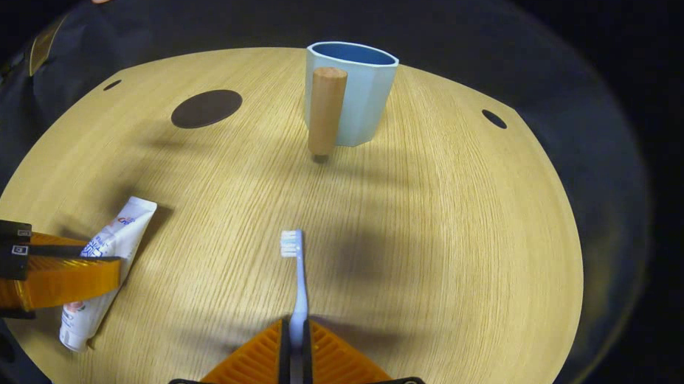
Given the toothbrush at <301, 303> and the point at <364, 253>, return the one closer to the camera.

toothbrush at <301, 303>

